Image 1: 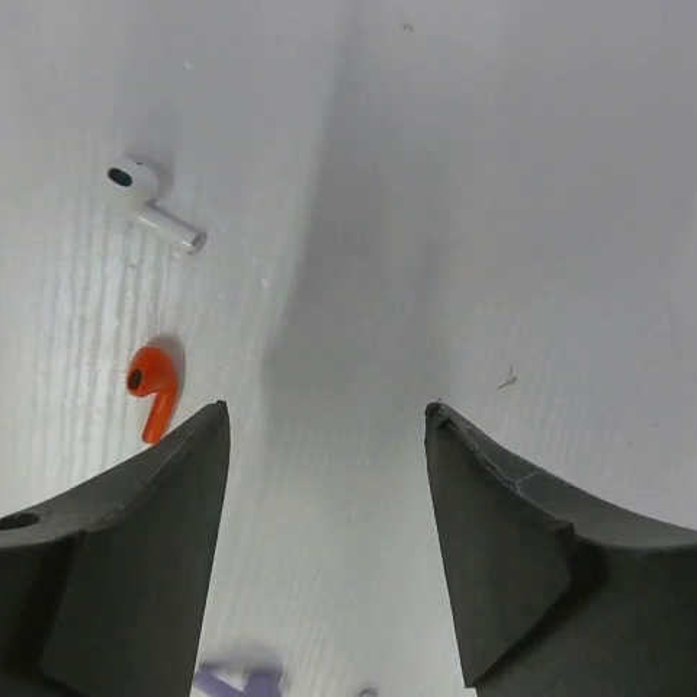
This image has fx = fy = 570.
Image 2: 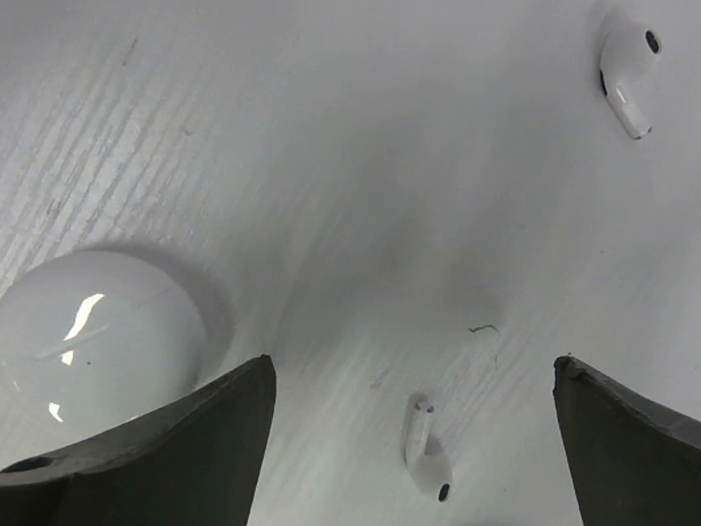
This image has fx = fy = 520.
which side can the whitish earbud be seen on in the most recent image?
right
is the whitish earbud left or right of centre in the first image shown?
left
